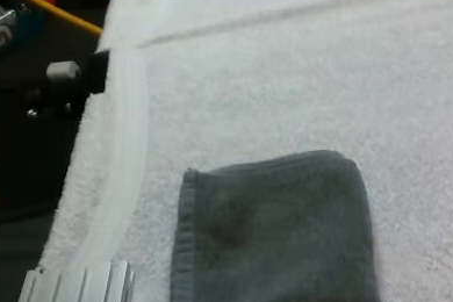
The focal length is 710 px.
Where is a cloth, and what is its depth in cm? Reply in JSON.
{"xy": [273, 257], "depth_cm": 47.8}
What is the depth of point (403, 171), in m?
0.535
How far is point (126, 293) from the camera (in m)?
0.499
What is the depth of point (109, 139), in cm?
62.7
